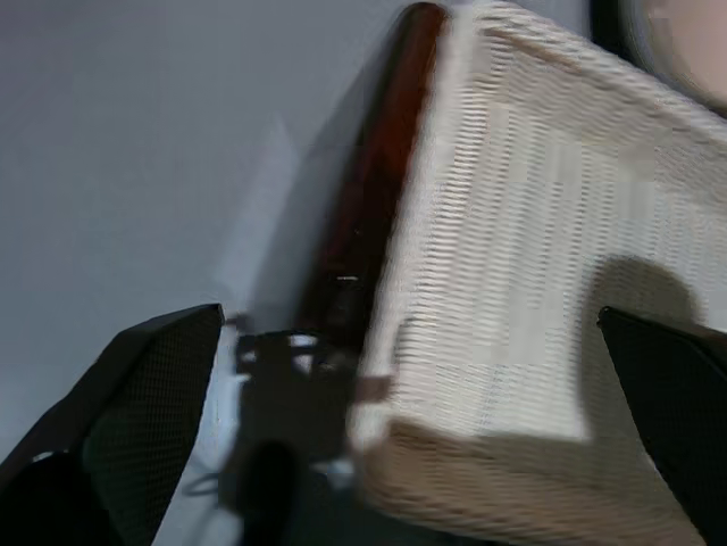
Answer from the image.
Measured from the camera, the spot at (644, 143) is 32.0 cm away.
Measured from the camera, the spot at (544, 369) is 31.9 cm away.
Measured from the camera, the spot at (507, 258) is 31.7 cm away.
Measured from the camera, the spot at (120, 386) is 7.6 cm away.
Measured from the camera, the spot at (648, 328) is 8.8 cm away.
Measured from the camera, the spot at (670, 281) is 36.6 cm away.
